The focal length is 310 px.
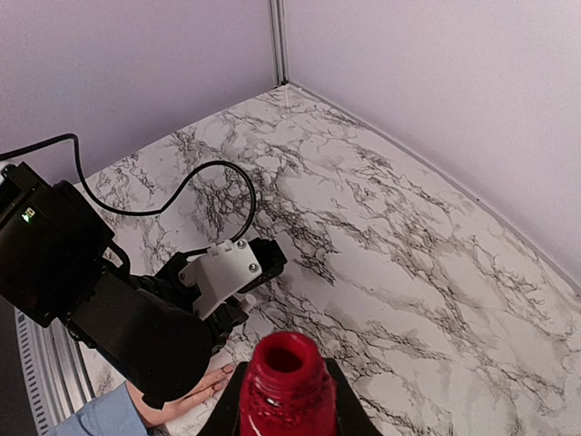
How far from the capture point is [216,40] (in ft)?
2.38

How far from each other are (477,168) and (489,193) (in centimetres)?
5.4

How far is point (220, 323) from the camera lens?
261mm

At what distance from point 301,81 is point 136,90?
0.46m

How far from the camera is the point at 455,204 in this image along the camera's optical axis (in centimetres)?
51.3

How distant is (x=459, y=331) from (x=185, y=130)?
2.354ft

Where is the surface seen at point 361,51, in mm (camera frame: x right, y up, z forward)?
(175, 362, 614)

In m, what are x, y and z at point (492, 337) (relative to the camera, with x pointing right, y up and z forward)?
(0.297, -0.172, 0.352)

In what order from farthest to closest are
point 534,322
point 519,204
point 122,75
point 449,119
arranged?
point 122,75, point 449,119, point 519,204, point 534,322

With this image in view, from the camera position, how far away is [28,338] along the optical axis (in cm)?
39.3

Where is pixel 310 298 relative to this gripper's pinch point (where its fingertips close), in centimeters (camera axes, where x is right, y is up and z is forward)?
(3.7, -6.4, 33.3)

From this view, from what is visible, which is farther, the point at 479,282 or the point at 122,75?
the point at 122,75

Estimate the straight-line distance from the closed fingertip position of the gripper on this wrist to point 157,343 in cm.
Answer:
8.6

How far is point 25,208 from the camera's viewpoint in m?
0.14

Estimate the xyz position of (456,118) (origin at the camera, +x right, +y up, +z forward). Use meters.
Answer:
(0.322, 0.180, 0.503)

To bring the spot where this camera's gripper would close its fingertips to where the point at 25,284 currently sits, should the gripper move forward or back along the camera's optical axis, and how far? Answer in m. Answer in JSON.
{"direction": "forward", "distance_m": 0.044}

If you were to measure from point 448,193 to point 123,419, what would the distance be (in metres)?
0.63

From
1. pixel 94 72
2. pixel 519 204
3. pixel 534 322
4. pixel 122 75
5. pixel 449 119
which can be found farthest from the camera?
pixel 122 75

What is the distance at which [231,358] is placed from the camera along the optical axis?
37.6 centimetres

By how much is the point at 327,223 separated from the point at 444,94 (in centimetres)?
32.9

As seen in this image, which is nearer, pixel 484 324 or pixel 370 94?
pixel 484 324

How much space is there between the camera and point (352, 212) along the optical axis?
0.52 m

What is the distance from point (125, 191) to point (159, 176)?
8.0 cm

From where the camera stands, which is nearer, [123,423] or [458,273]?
[123,423]

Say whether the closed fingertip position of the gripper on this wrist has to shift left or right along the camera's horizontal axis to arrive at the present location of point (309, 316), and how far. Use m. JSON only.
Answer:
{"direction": "right", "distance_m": 0.035}

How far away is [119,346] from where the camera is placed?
12.9 centimetres

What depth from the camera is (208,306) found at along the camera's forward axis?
0.818 feet
